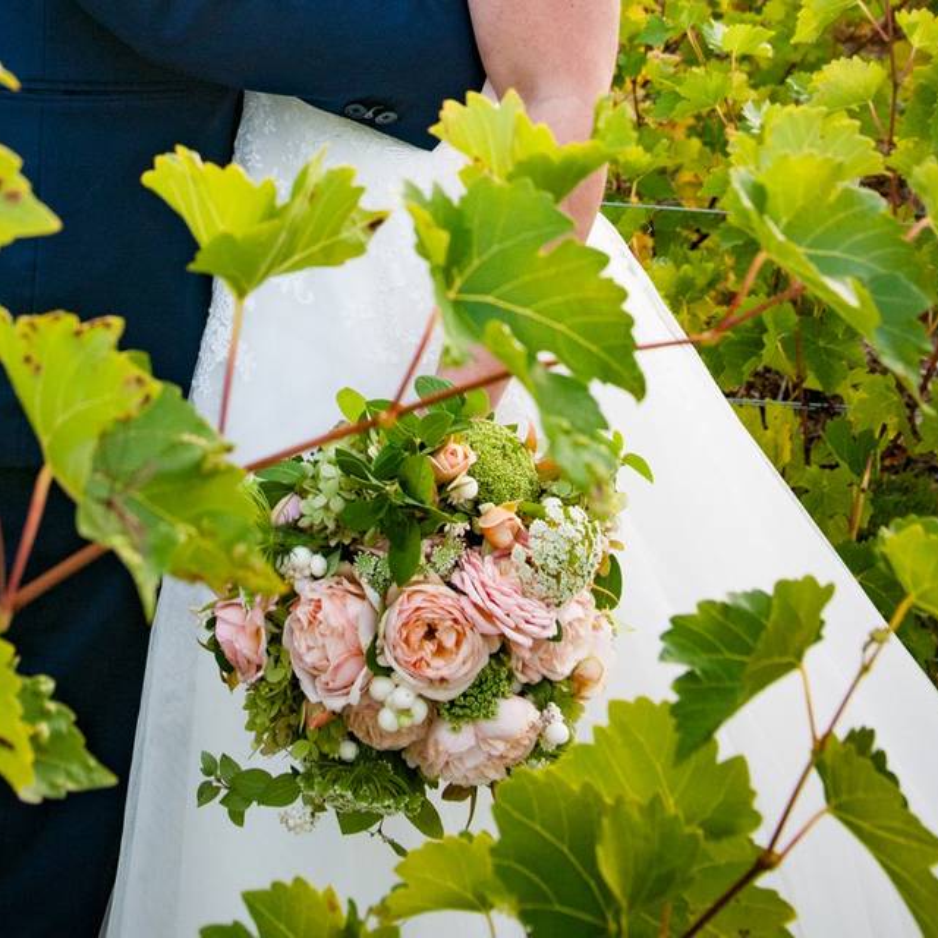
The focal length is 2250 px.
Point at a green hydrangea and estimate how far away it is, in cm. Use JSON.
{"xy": [364, 784], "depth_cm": 142.3}
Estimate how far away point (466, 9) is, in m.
1.51
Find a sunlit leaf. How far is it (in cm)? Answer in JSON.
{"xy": [263, 220], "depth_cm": 98.5}
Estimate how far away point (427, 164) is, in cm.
161.4
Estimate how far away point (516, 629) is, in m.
1.38
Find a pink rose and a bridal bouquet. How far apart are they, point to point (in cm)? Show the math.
Pink rose: pixel (478, 746), depth: about 140.0 cm
Bridal bouquet: pixel (414, 616), depth: about 137.4 cm
Offset in the image plane: about 9.3 cm
Depth offset = 140.0 - 137.4 = 2.6 cm
Total distance = sqrt(offset in the image plane^2 + depth offset^2) = sqrt(9.3^2 + 2.6^2) = 9.7 cm
